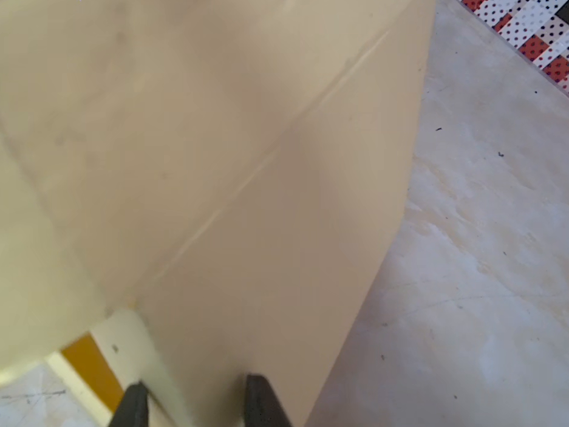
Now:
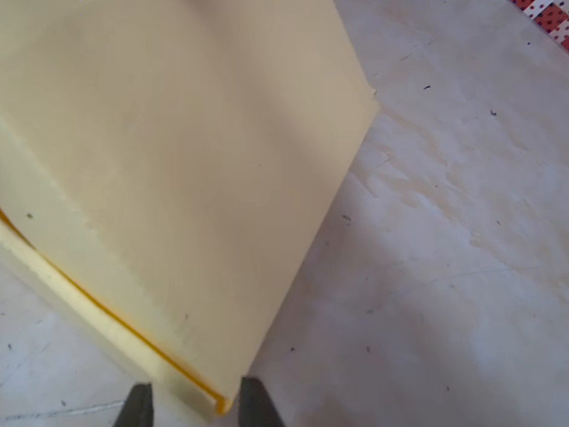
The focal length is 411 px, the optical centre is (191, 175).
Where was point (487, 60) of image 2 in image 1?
[495, 106]
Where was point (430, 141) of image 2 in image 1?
[441, 177]
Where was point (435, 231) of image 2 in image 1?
[445, 257]
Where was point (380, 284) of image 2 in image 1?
[394, 301]
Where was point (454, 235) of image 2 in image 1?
[463, 262]
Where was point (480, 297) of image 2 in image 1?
[487, 319]
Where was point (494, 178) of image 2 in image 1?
[501, 213]
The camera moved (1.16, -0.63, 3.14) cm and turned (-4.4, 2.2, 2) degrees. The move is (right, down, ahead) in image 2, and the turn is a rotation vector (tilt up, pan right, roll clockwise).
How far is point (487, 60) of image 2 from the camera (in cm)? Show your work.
In image 1: (495, 106)
Lens distortion: small, but non-square pixels can throw off triangulation
Depth ≈ 30.3 cm
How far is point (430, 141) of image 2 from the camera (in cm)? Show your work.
In image 1: (441, 177)
Lens distortion: small
With the camera's turn undone = (441, 177) rotated by (4.4, -2.2, -2) degrees = (420, 137)
Parallax in x = 420 - 430 = -10 px
Pixels from centre = 420 - 191 = 229 px
Depth = (focal length × move right - pixels from centre × move ahead) / parallax = (411 × 1.16 - 229 × 3.14) / (-10) = (476.76 - 719.06) / (-10) = -242.3 / (-10) = 24.2 cm
